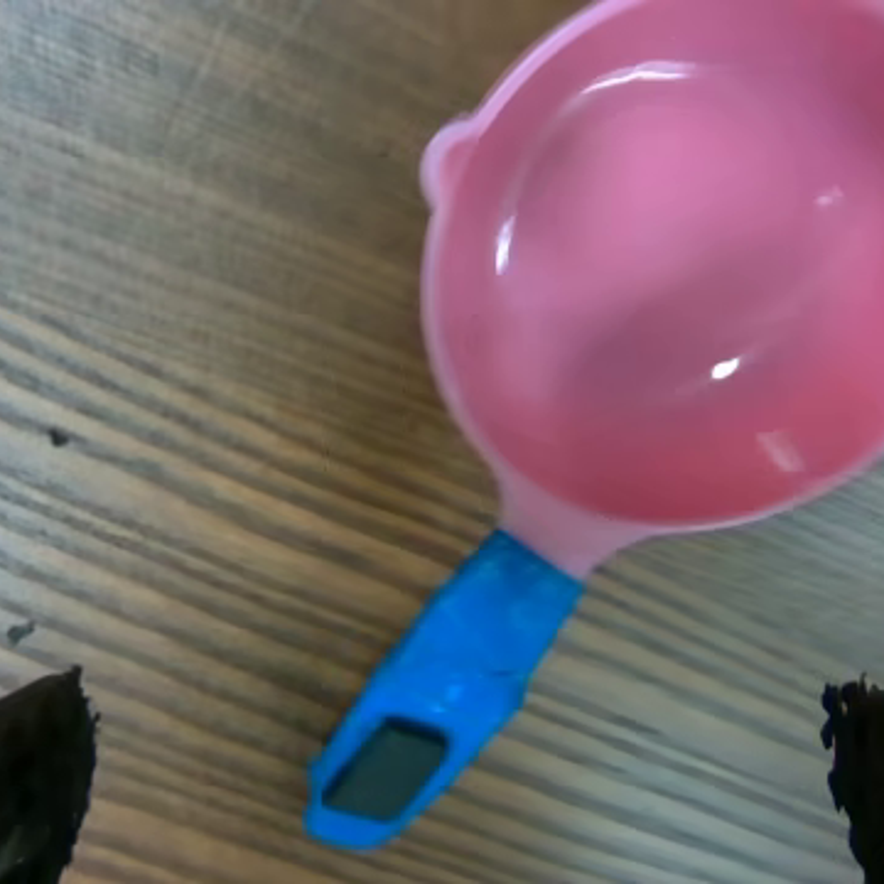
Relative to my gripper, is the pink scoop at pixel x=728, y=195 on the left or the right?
Right.
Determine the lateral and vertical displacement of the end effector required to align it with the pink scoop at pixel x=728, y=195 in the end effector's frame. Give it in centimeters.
3.8 cm right, then 5.3 cm up.
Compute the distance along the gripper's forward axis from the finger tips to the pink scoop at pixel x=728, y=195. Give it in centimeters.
Roughly 5.2 cm.
